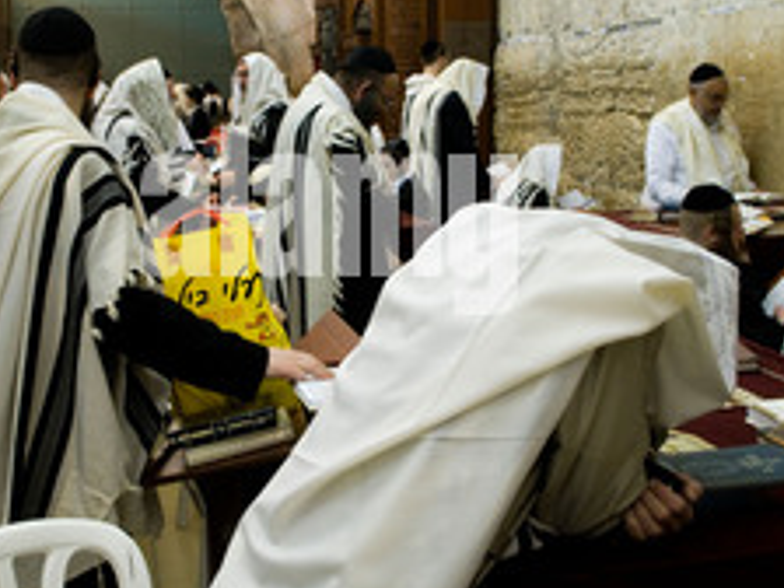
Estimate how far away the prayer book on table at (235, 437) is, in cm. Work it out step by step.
Edges: (158, 458), (293, 420)
Real span ≈ 30.3 cm
Span in the image = √((293 - 158)² + (458 - 420)²) = 140 px
Focal length ≈ 1060 px
Depth = focal length · real span / span in the image = 1060 · 30.3 / 140 = 229.4 cm
